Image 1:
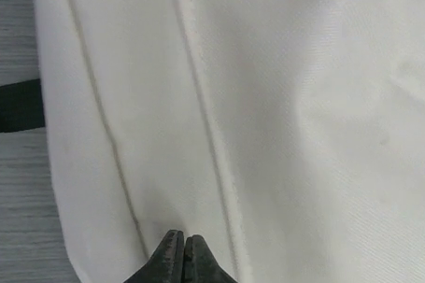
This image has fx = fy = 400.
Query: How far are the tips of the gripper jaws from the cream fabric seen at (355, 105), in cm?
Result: 11.4
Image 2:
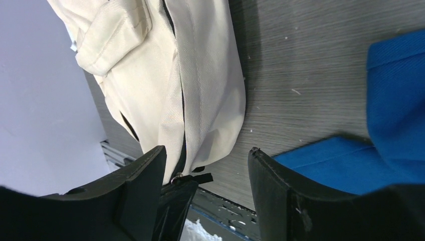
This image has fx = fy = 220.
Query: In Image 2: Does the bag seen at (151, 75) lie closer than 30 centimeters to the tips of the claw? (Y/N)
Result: Y.
